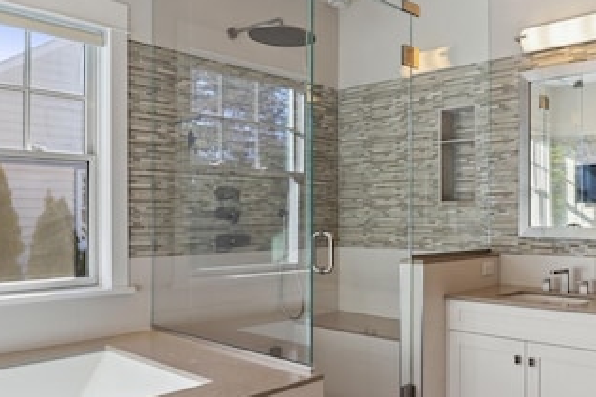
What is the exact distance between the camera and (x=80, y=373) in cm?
268

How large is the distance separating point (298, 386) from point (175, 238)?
1.25m

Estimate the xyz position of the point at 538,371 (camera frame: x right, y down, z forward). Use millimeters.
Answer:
(1102, 792, 2406)

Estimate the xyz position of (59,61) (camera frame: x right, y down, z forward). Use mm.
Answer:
(-1137, -669, 3006)

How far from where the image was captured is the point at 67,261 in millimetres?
3005

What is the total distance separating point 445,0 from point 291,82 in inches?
45.8

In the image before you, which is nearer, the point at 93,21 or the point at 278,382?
the point at 278,382

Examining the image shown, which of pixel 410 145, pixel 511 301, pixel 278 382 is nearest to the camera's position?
pixel 278 382

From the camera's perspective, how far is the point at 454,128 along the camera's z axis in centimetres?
315

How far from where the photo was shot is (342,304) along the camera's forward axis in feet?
9.64

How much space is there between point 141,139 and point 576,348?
2394mm

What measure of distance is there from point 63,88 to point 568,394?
281 centimetres

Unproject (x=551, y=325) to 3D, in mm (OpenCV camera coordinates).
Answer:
(1145, 574, 2364)

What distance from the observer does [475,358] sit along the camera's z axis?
2.66 m

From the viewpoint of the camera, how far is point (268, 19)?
8.83 feet

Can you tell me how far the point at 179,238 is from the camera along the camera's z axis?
10.1 feet

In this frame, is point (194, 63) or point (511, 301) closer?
point (511, 301)

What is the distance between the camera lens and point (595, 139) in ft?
8.98

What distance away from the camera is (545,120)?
2.95m

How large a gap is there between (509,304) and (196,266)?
5.19 ft

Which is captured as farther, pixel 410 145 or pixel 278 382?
pixel 410 145

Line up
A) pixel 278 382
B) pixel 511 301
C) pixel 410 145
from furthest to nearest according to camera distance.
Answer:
pixel 410 145 → pixel 511 301 → pixel 278 382

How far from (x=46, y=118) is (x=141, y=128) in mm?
427
